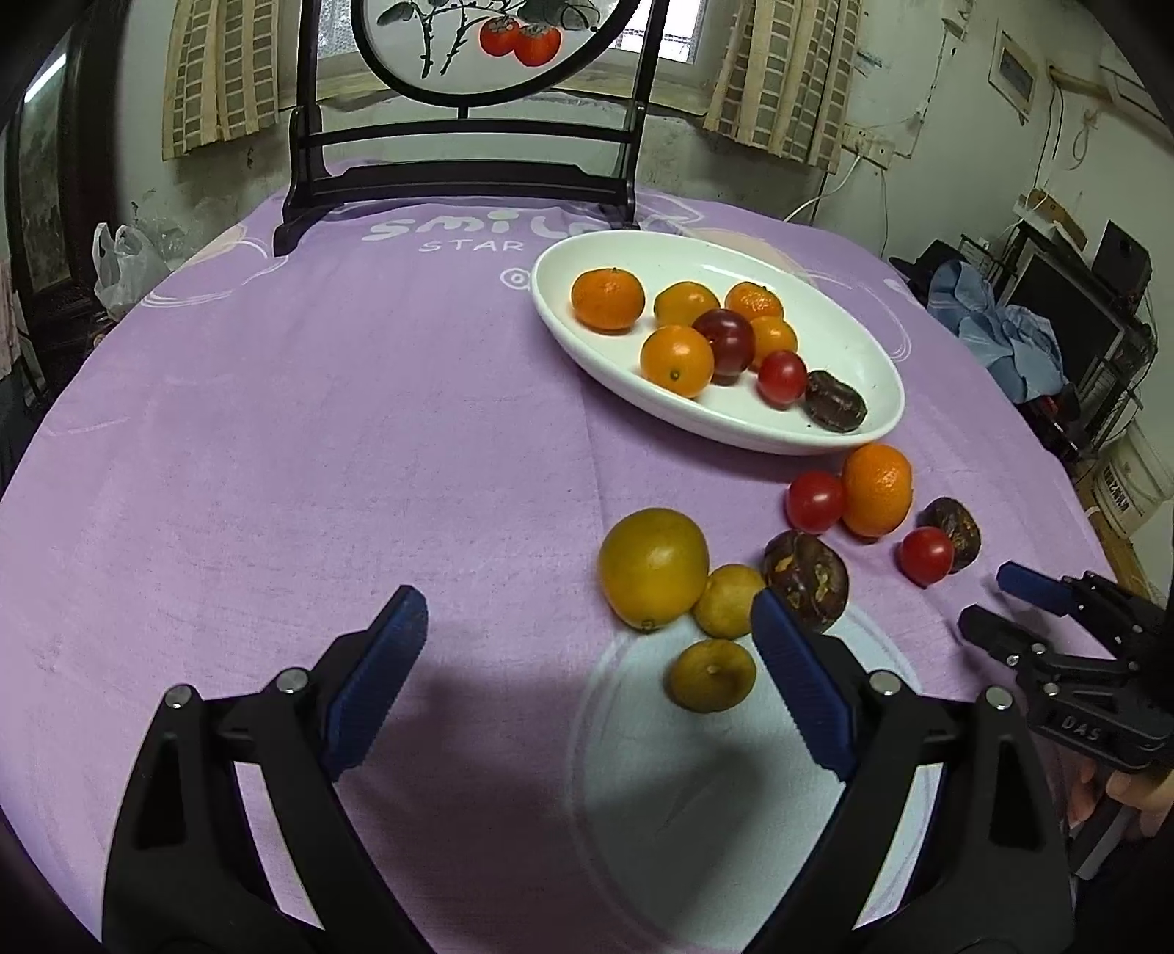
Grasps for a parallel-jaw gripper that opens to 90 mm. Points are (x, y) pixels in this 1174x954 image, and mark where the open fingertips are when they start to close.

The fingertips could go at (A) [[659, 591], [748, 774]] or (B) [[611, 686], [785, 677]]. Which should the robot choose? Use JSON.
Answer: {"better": "B", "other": "blocked"}

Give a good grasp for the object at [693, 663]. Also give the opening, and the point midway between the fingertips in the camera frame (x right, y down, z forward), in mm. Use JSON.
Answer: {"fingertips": [[633, 673], [768, 688]], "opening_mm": 50, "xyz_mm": [40, 73, 136]}

